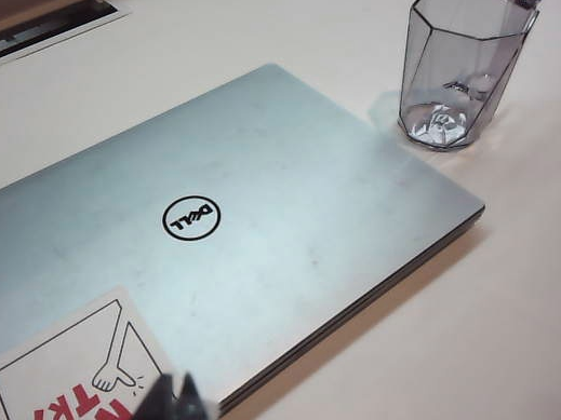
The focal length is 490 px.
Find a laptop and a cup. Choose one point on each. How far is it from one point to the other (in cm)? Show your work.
Laptop: pixel (195, 229), depth ≈ 32.8 cm
Cup: pixel (458, 66), depth ≈ 33.0 cm
Offset in the image plane ≈ 20.7 cm
Depth offset = 33.0 − 32.8 = 0.2 cm
Straight-line distance = √(offset in the image plane² + depth offset²) = √(20.7² + 0.2²) = 20.7 cm
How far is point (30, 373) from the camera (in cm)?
26.9
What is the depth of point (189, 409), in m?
0.087
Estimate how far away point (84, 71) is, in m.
0.503
